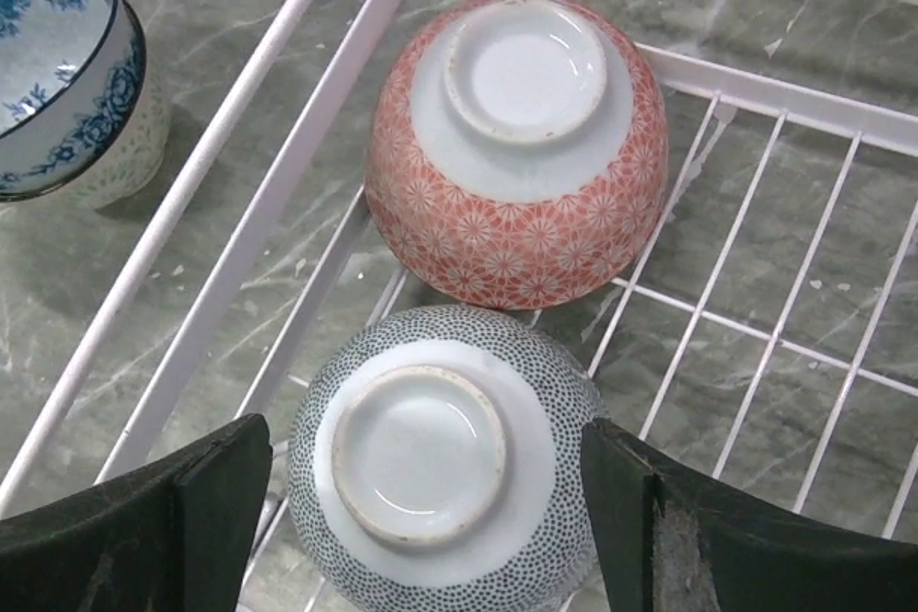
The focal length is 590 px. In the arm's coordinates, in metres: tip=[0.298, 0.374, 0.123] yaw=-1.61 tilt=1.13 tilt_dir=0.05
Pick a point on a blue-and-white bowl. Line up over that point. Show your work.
Blue-and-white bowl: pixel (437, 505)
Where the gripper would land: (443, 429)
Gap right in the image ≈ -0.001 m
Gap up in the image ≈ -0.020 m
Image right, in the arm's axes = (cos(yaw), sin(yaw)) = (cos(-1.61), sin(-1.61)) = (-0.039, -0.999)
Image up, in the arm's axes = (-sin(yaw), cos(yaw)) = (0.999, -0.039)
Move = gap right × image right + gap up × image up = -0.001 × (-0.039, -0.999) + (-0.020) × (0.999, -0.039) = (-0.020, 0.002) m
Target = tip + move = (0.298, 0.374) + (-0.020, 0.002) = (0.278, 0.376) m
Length of the move = √((-0.020)² + 0.002²) = 0.02010 m
Lined up to begin with (within 0.02 m)? 0.02010 ≥ 0.02, so no
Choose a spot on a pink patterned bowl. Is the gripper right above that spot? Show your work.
Pink patterned bowl: pixel (517, 169)
Where the gripper would land: (443, 429)
Gap right in the image ≈ 0.022 m
Gap up in the image ≈ 0.078 m
Image right, in the arm's axes = (cos(yaw), sin(yaw)) = (cos(-1.61), sin(-1.61)) = (-0.039, -0.999)
Image up, in the arm's axes = (-sin(yaw), cos(yaw)) = (0.999, -0.039)
Move = gap right × image right + gap up × image up = 0.022 × (-0.039, -0.999) + 0.078 × (0.999, -0.039) = (0.077, -0.025) m
Target = tip + move = (0.298, 0.374) + (0.077, -0.025) = (0.375, 0.349) m
Length of the move = √(0.077² + (-0.025)²) = 0.081 m
Lined up (within 0.02 m)? 0.081 ≥ 0.02, so no
